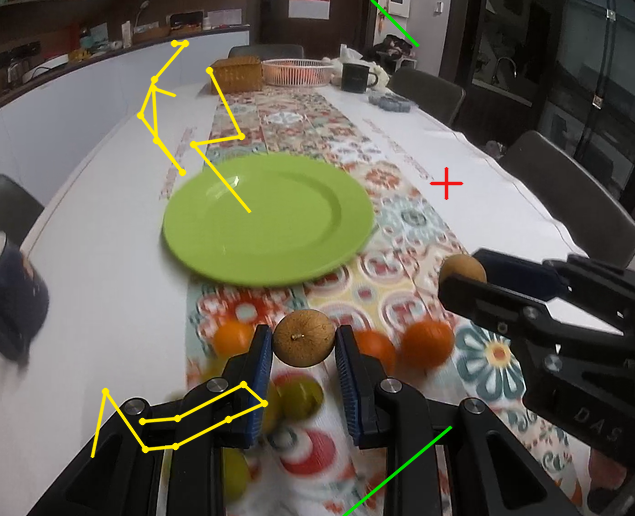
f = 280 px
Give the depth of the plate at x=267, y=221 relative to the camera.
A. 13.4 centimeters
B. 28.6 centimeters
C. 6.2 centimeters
B
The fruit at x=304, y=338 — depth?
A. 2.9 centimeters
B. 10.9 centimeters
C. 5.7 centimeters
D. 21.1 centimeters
B
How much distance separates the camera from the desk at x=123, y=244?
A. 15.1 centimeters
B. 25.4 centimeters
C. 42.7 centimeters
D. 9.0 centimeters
B
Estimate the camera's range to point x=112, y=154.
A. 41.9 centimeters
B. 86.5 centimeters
A
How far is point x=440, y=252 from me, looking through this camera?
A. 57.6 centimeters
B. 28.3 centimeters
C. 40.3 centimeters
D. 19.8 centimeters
B
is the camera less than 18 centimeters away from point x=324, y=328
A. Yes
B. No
A
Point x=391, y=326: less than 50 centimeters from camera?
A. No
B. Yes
B
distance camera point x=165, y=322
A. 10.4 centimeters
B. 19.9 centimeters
B
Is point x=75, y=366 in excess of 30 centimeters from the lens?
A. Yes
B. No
B
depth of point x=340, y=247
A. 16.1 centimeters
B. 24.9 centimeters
B
